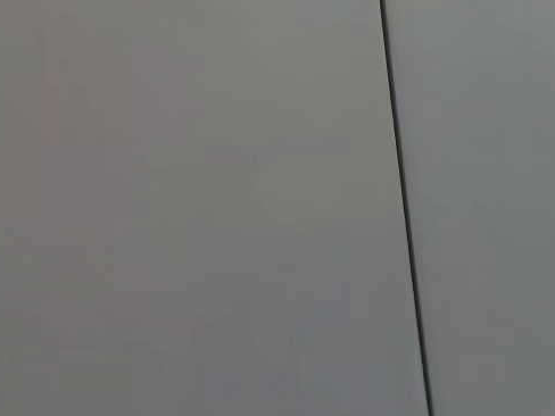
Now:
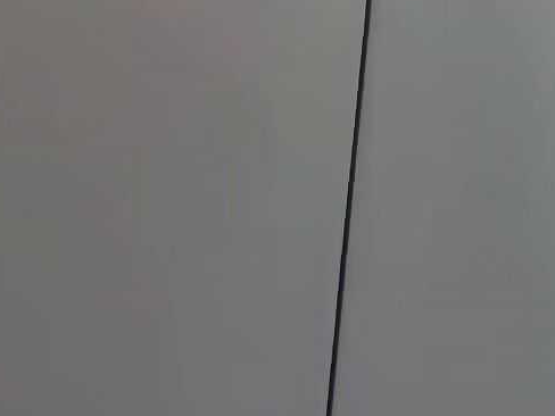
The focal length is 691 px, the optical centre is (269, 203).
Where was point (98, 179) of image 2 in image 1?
[158, 280]
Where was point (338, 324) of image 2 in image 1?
[424, 382]
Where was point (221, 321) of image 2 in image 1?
[306, 403]
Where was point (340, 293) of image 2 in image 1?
[420, 349]
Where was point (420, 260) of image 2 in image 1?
[496, 300]
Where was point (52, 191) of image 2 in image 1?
[115, 302]
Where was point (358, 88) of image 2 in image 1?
[398, 131]
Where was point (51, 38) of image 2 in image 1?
[87, 145]
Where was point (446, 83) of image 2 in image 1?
[488, 111]
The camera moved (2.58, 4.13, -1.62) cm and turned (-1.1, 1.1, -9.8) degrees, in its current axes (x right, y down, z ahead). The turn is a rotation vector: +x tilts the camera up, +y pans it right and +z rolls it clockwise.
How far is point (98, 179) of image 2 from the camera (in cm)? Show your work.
In image 1: (158, 280)
Lens distortion: small
Without the rotation = (158, 280) rotated by (1.1, -1.1, 9.8) degrees = (134, 246)
Disparity in y = 246 - 179 = 67 px
Pixels from centre = 246 - 203 = 43 px
Depth = (focal length · move down - pixels from centre · move ahead) / disparity = (691 · 4.13 - 43 · (-1.62)) / 67 = (2853.83 - (-69.66)) / 67 = 2923.49 / 67 = 43.6 cm
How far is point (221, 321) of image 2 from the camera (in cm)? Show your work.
In image 1: (306, 403)
Lens distortion: small
Without the rotation = (306, 403) rotated by (1.1, -1.1, 9.8) degrees = (259, 391)
Disparity in y = 391 - 321 = 70 px
Pixels from centre = 391 - 203 = 188 px
Depth = (focal length · move down - pixels from centre · move ahead) / disparity = (691 · 4.13 - 188 · (-1.62)) / 70 = (2853.83 - (-304.56)) / 70 = 3158.39 / 70 = 45.1 cm
